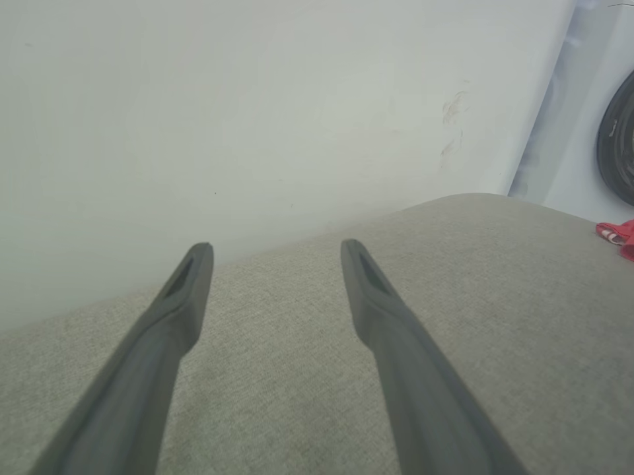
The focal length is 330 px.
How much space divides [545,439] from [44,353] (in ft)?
0.903

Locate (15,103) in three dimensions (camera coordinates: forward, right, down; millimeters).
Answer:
(249, -259, -115)

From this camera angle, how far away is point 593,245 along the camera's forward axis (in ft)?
1.208

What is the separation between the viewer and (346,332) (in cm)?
21.2

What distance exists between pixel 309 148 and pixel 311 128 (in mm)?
27

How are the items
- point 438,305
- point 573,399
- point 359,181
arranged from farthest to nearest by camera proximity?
point 359,181, point 438,305, point 573,399

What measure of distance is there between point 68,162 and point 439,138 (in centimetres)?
64.6

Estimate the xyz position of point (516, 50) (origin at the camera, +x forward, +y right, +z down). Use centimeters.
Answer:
(75.6, 46.4, -43.5)

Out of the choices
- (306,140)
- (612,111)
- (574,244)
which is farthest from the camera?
(612,111)

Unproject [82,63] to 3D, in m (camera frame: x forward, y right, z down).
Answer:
(0.269, -0.212, -0.158)

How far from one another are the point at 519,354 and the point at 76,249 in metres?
0.401

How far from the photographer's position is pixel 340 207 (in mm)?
572

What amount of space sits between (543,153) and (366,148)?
2.150 ft

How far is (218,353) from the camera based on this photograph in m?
0.190

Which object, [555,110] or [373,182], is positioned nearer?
[373,182]

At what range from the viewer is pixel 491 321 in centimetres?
23.2

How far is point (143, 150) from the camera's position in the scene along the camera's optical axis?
332 millimetres

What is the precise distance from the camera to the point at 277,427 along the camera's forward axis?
0.498 ft

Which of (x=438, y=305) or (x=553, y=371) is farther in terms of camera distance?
(x=438, y=305)

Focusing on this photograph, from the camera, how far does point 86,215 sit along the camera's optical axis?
12.56 inches

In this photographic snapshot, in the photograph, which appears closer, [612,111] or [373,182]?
[373,182]

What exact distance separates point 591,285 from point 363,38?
0.411 m

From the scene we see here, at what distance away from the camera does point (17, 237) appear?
0.286 meters
